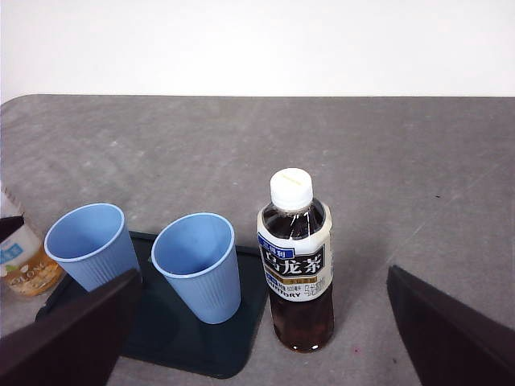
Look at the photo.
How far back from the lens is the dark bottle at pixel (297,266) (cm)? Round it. approx. 28 cm
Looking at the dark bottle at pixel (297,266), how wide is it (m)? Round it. approx. 0.06 m
